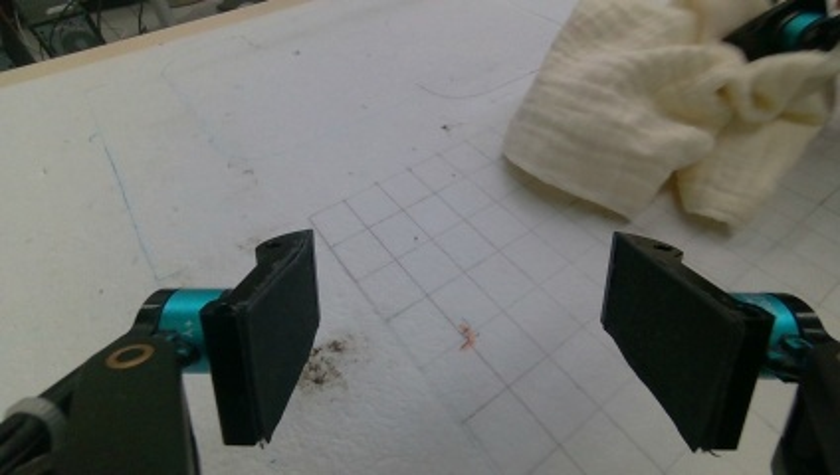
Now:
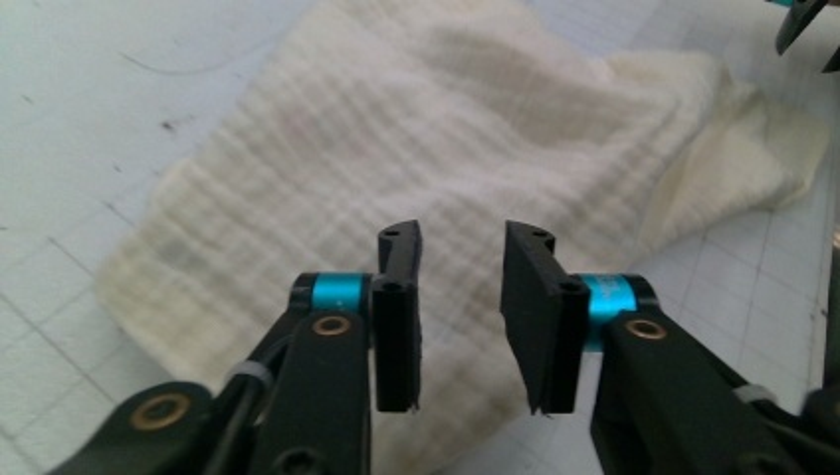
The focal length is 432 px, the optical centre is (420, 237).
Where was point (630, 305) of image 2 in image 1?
on the gripper
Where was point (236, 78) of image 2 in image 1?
[492, 102]
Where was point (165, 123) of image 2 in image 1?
[444, 126]
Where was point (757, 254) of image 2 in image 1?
out of view
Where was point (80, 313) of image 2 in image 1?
[391, 225]
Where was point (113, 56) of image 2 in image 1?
[412, 85]
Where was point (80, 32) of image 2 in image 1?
[393, 71]
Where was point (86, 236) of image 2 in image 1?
[395, 184]
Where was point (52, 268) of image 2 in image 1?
[376, 198]
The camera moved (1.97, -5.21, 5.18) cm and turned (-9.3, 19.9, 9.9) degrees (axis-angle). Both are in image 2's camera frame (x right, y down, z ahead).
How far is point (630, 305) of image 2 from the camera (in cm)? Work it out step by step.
In image 1: it moves with the camera, so can't triangulate
Depth ≈ 7.8 cm
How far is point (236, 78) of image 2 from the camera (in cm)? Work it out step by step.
In image 1: (492, 102)
Lens distortion: small
Without the rotation = (492, 102) rotated by (9.3, -19.9, -9.9) degrees = (307, 20)
Shift in x = 307 - 236 = 71 px
Pixels from centre = 307 - 420 = -113 px
Depth = (focal length · move right - pixels from centre · move ahead) / shift = (432 · 1.97 - (-113) · 5.18) / 71 = (851.04 - (-585.34)) / 71 = 1436.38 / 71 = 20.2 cm
